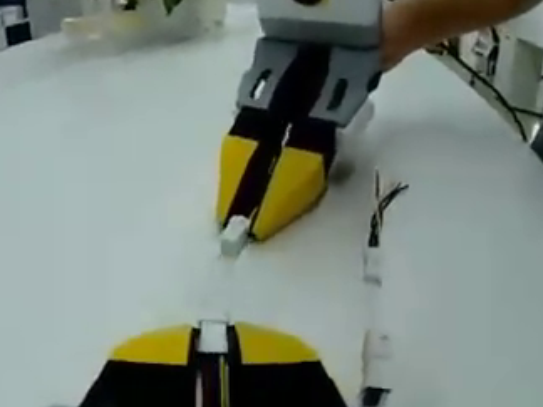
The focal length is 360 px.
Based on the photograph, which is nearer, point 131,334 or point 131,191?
point 131,334

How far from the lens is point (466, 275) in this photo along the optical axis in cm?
16.2

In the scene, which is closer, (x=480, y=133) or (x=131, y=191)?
(x=131, y=191)

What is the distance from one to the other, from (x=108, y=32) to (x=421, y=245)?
68.6 cm

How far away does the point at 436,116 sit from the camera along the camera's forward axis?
0.348 metres

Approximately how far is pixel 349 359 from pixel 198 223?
0.107 metres

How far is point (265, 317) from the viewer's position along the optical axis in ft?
0.467

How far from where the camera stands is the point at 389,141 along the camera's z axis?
0.289 metres

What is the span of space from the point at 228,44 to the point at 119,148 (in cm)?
46.0

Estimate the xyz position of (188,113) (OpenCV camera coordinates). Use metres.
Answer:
(-0.078, -0.086, 0.322)

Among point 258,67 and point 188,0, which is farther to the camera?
point 188,0

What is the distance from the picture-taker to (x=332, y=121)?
18.7 cm

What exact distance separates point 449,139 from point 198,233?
248mm

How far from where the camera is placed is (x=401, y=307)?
0.148 metres

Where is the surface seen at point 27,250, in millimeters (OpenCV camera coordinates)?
(-129, 29, 157)

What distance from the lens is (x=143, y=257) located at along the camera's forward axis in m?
0.165

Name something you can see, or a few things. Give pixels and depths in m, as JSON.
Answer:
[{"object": "white connector", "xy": [235, 236], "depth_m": 0.169}]

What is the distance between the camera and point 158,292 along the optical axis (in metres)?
0.148
